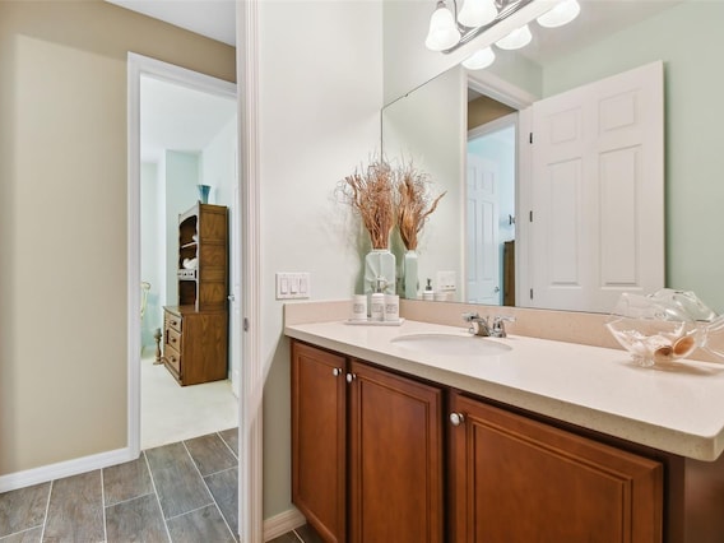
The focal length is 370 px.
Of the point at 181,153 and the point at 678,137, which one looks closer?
the point at 678,137

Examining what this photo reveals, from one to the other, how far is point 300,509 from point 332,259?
1060mm

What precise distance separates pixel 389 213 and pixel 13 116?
2046 millimetres

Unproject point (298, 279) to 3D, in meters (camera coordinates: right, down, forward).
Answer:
(-0.27, 0.04, 1.61)

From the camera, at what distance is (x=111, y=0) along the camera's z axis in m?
2.25

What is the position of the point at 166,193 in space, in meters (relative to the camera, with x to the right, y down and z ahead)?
(-2.57, -1.04, 4.96)

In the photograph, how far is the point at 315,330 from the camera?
145cm

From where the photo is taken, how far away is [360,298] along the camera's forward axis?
1.64 m

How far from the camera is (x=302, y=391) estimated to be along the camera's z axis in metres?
1.49

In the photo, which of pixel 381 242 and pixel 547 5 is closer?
pixel 547 5

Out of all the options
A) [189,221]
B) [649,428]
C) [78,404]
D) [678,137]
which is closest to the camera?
[649,428]

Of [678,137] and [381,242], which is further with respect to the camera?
[381,242]

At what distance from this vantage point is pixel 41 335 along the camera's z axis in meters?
2.07

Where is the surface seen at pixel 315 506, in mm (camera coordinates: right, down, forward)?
(-174, 896, 1409)

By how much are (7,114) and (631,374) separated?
291cm

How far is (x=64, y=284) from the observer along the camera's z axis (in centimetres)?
213

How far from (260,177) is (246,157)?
0.09 m

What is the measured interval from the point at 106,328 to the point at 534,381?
2.39 metres

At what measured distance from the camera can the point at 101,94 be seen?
2233 millimetres

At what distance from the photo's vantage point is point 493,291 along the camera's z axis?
1.44 meters

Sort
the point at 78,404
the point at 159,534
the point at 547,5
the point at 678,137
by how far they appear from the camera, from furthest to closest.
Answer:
the point at 78,404
the point at 159,534
the point at 547,5
the point at 678,137

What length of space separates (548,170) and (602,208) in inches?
9.4

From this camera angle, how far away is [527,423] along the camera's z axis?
71 centimetres
